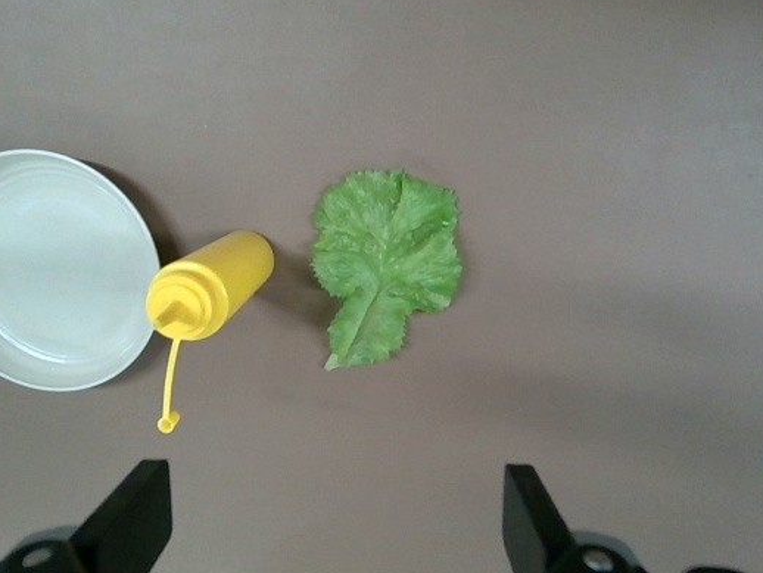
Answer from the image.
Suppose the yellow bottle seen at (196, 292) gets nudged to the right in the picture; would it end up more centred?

yes

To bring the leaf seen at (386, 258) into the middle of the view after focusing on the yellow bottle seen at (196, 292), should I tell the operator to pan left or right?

right

